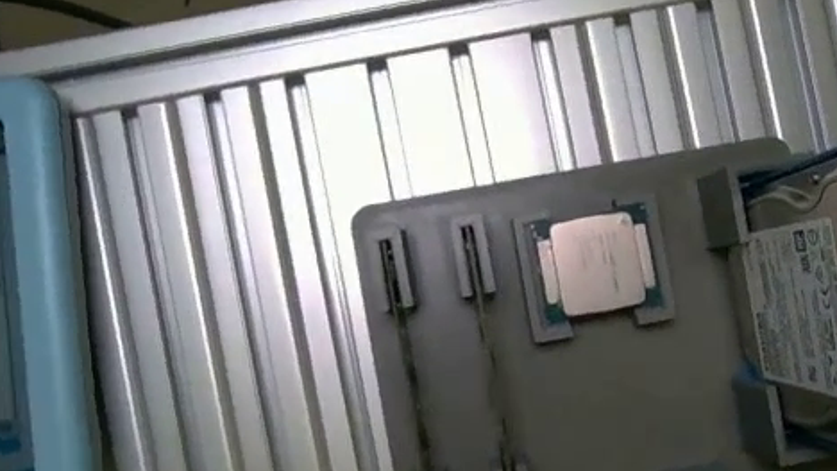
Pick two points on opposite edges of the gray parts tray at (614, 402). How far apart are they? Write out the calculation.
True span: about 16.5 cm
Edges: (389, 425), (740, 364)
Span in the image = sqrt((740 - 389)^2 + (425 - 364)^2) = 356 px
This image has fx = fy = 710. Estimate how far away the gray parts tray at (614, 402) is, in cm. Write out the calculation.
Distance = focal length * true span / span in the image = 710 * 16.5 / 356 = 32.9 cm
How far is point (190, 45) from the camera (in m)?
0.332
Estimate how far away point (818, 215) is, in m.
0.237
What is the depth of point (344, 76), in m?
0.335
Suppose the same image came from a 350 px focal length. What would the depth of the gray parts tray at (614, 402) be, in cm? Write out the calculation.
Distance = focal length * true span / span in the image = 350 * 16.5 / 356 = 16.2 cm
